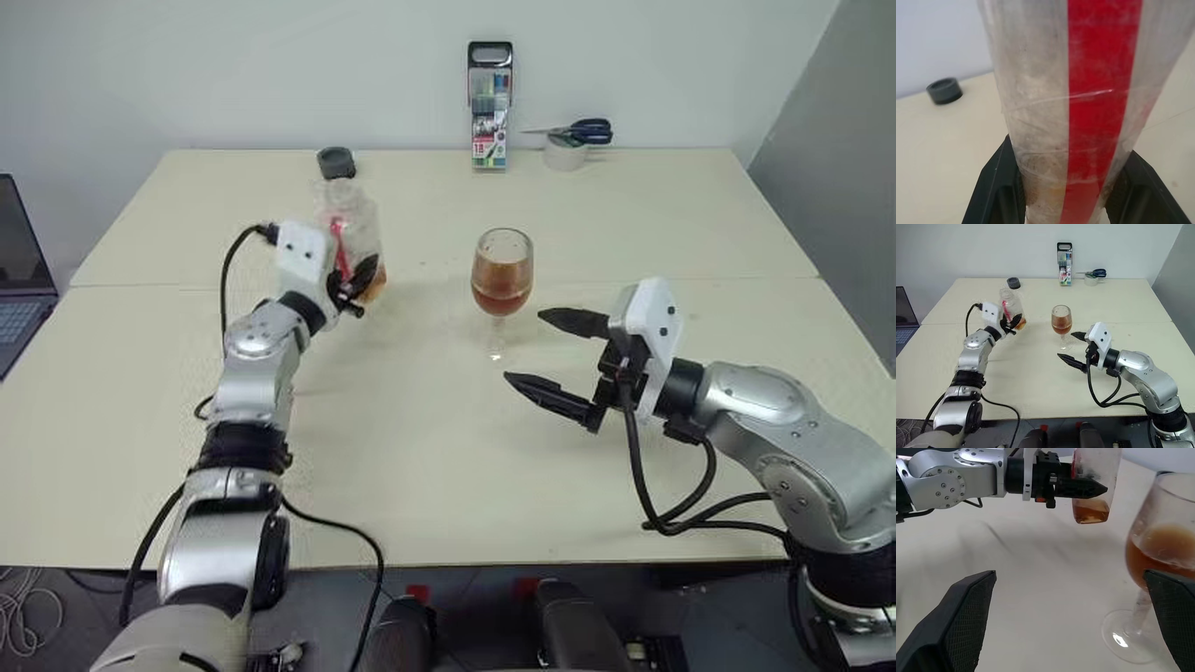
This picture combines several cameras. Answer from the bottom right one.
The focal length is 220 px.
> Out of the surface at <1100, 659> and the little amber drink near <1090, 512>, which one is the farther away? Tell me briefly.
The little amber drink near <1090, 512>, by depth.
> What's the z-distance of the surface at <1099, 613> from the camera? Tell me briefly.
Roughly 11.0 in.
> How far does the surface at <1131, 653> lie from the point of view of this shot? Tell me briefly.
That's 9.5 in.
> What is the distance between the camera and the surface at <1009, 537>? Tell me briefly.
The camera is 16.0 in from the surface at <1009, 537>.
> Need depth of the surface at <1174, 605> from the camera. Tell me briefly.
I'd say 3.2 in.
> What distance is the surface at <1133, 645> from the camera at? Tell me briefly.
It's roughly 9.7 in from the lens.
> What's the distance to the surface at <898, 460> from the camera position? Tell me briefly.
Roughly 10.1 in from the viewpoint.
